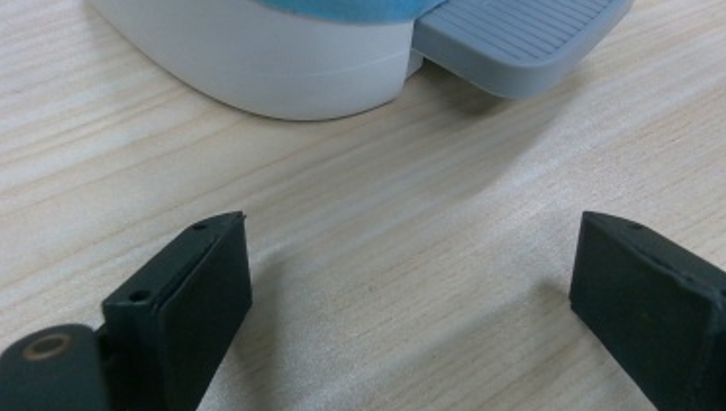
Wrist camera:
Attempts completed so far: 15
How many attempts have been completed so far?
15 attempts
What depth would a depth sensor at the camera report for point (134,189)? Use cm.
12.4
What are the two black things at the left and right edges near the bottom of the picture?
They look like the fingers of a gripper.
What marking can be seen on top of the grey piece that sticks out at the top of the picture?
Parallel ridged lines
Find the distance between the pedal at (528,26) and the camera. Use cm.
11.0
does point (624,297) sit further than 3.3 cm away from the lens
Yes
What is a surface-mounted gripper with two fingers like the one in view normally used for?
It is used for grasping and holding objects.
